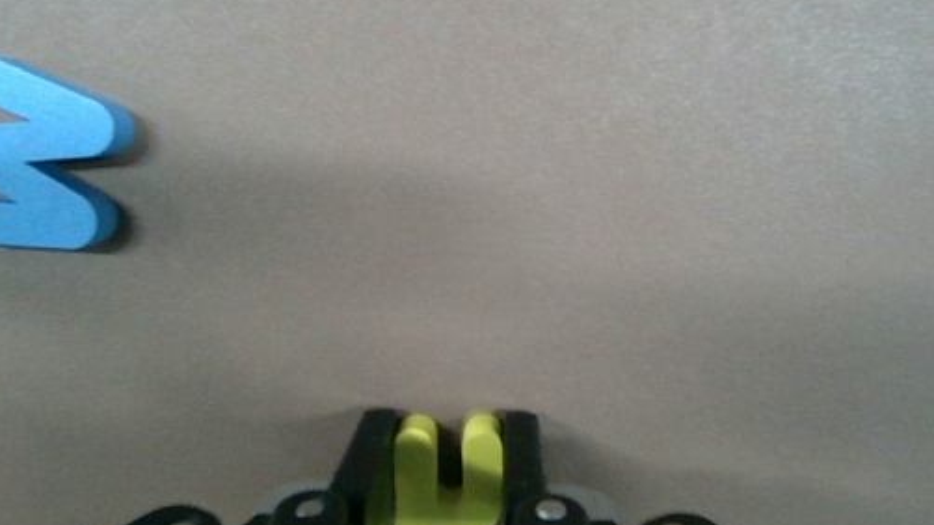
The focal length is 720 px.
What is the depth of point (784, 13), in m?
0.145
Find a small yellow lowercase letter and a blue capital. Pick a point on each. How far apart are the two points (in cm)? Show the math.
Small yellow lowercase letter: pixel (480, 490), depth: about 14.7 cm
Blue capital: pixel (30, 155), depth: about 14.2 cm
Difference in the image plane: about 11.2 cm
Depth difference = 14.7 - 14.2 = 0.5 cm
Distance = sqrt(difference in the image plane^2 + depth difference^2) = sqrt(11.2^2 + 0.5^2) = 11.2 cm
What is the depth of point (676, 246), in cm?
15.0
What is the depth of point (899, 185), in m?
0.149
